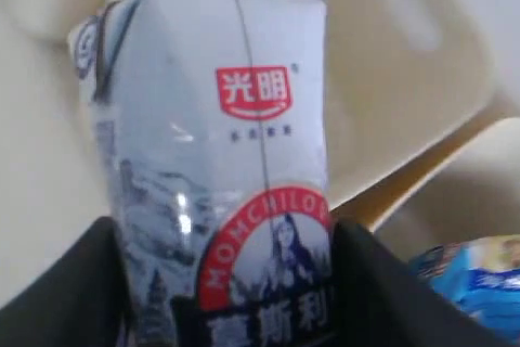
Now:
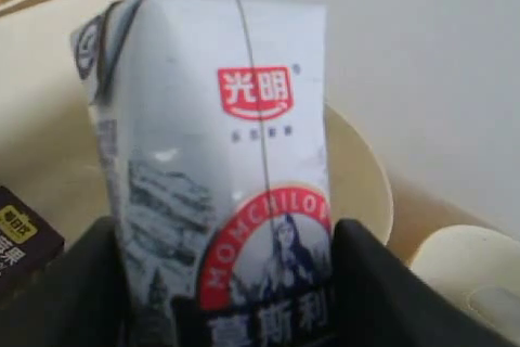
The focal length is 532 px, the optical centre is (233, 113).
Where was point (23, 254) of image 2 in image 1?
hidden
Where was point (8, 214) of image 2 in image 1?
hidden
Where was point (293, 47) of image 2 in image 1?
moved
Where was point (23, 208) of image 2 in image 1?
hidden
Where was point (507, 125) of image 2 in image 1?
out of view
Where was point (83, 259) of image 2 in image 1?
on the gripper
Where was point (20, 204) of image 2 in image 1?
hidden
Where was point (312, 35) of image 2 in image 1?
moved
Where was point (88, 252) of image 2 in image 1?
on the gripper
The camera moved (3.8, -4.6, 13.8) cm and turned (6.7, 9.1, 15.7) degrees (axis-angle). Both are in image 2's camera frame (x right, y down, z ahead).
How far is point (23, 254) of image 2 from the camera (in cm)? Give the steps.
Same point in image 1: hidden, so can't triangulate
Depth by eye ≈ 27.4 cm
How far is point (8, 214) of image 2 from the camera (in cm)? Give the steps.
Same point in image 1: hidden, so can't triangulate
Depth by eye ≈ 28.4 cm
